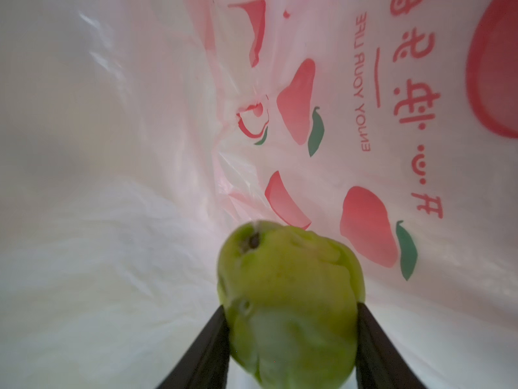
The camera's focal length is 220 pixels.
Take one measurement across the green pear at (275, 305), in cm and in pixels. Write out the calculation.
Physical size ~ 5.2 cm
Edges: (222, 305), (356, 305)
Size in pixels = 356 - 222 = 134 px
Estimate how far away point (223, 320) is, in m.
0.083
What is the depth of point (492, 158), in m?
0.085
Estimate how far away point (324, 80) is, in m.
0.138
